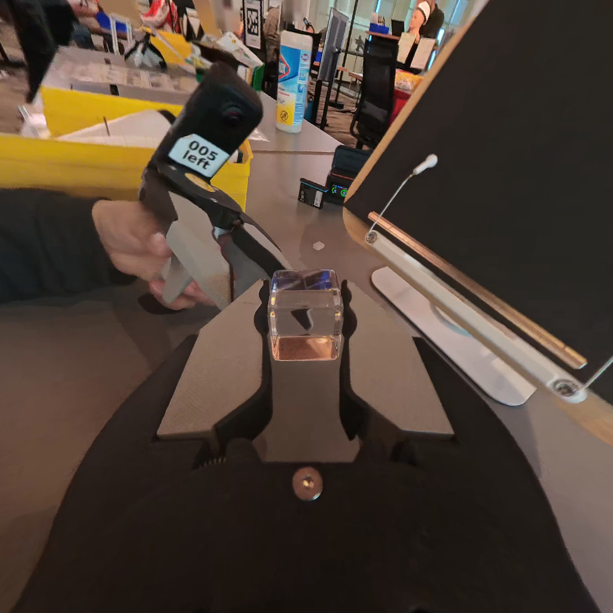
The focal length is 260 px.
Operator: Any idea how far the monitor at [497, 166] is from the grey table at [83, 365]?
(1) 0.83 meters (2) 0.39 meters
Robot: (2) 0.39 meters
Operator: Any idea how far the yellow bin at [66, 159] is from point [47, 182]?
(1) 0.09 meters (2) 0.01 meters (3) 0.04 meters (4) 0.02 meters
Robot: (3) 0.04 meters
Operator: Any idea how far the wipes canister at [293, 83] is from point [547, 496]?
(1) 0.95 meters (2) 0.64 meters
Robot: (1) 0.95 meters
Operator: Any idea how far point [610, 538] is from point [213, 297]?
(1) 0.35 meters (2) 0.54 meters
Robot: (1) 0.35 meters
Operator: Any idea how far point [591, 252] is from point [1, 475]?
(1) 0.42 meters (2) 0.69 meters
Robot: (1) 0.42 meters
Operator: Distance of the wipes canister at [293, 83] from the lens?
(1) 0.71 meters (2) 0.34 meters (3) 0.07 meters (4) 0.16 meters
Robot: (1) 0.71 meters
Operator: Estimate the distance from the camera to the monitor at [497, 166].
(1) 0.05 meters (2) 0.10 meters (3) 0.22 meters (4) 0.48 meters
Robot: (3) 0.22 meters
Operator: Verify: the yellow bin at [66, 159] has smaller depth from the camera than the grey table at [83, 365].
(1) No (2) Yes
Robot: (1) No
